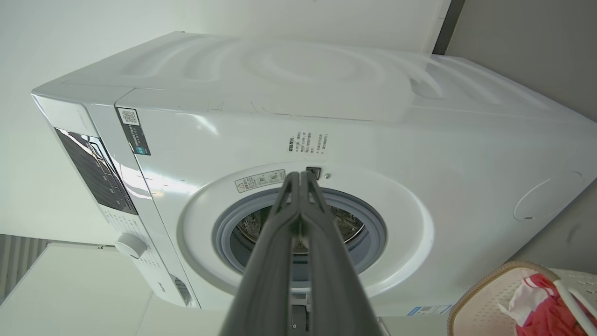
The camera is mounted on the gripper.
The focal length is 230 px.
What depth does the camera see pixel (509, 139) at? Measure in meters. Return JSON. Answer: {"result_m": 0.295}
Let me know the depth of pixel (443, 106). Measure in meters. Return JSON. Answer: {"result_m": 0.340}
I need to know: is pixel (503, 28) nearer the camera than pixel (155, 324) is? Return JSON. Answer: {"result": true}
